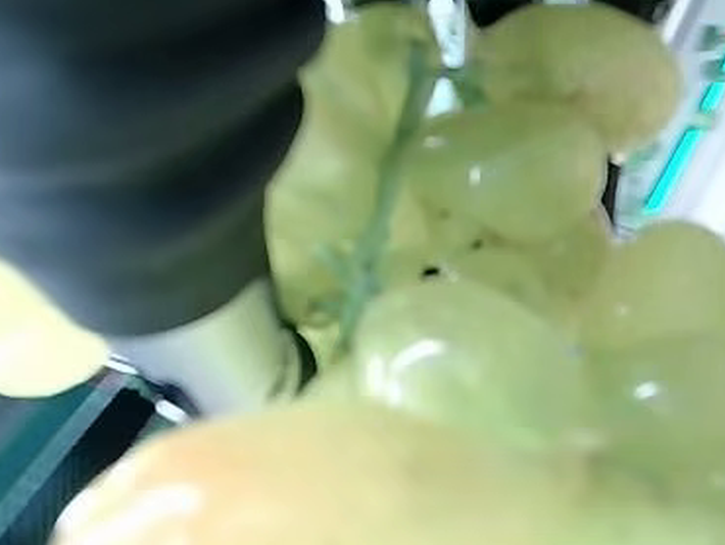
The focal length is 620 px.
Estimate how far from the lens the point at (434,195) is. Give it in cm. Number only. 11.3
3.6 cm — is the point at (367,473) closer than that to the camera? Nope.
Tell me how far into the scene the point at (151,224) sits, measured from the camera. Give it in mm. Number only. 74
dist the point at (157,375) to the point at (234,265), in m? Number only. 0.026
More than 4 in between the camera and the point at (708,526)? Nope.
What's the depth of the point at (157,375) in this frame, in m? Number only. 0.105
